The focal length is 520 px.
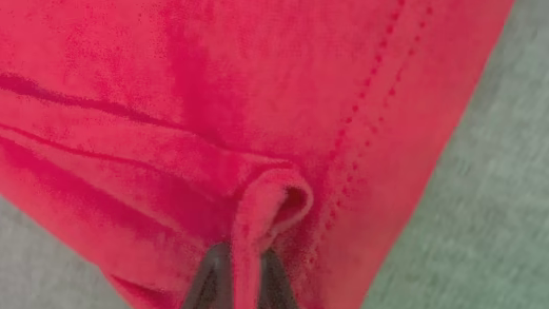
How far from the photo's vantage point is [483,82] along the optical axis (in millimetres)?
87

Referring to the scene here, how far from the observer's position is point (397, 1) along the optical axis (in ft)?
0.290

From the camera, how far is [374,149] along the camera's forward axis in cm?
9.2

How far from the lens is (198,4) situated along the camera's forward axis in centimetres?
9.8

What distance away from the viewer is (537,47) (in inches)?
3.35

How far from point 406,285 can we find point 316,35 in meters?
0.046

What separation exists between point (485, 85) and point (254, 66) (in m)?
0.039

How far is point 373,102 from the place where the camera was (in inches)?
3.57

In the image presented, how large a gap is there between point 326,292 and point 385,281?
0.011 meters

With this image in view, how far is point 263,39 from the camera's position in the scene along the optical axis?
0.310 ft

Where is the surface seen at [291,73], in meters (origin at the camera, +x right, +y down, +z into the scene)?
(0.003, -0.014, 0.094)

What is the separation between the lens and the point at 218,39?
0.320 ft

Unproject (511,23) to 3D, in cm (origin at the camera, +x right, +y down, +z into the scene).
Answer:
(3.7, -2.0, 8.5)

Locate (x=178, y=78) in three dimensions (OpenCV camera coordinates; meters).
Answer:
(-0.019, -0.015, 0.100)

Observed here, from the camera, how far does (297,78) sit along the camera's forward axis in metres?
0.094

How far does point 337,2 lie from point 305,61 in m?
0.011

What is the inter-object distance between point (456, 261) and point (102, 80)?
76 millimetres
